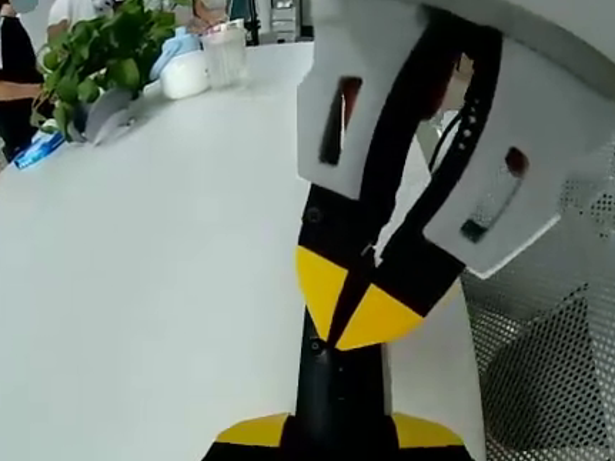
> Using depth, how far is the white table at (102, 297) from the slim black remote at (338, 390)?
175 mm.
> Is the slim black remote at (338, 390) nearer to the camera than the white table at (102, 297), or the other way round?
The slim black remote.
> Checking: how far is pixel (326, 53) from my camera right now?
70 mm.
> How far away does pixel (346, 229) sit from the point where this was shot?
90 mm.
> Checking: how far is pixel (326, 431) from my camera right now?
93 mm.
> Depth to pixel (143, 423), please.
112 mm.
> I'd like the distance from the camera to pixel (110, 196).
279 mm.
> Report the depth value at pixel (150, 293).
176 mm.
